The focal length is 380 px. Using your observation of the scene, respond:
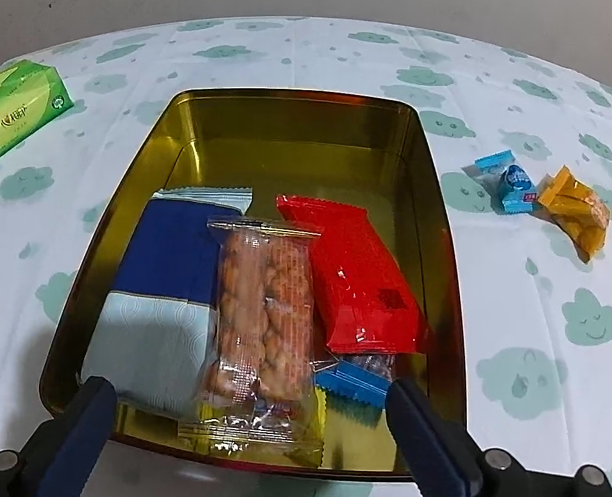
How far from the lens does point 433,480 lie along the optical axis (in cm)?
7.4

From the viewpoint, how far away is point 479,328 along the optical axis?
0.207 meters

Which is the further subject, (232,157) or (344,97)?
(232,157)

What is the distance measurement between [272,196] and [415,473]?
20.7 cm

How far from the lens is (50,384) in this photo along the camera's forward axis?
0.126 meters

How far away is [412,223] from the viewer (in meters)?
0.248

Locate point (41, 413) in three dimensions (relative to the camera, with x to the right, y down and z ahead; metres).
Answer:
(-0.143, 0.090, 0.157)

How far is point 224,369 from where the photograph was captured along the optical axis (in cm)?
14.2

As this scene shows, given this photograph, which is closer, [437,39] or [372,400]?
[372,400]

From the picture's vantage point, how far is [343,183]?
0.272m

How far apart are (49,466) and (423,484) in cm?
8.7

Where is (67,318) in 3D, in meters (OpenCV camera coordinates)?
(-0.106, 0.030, 0.144)

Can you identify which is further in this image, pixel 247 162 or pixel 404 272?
pixel 247 162

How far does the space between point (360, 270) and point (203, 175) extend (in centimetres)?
15.0

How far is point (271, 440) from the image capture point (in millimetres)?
139

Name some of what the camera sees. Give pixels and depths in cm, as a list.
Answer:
- cloud-print tablecloth (377,50): 42.8 cm

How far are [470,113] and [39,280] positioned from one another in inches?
16.13

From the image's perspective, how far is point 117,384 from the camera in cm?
13.2
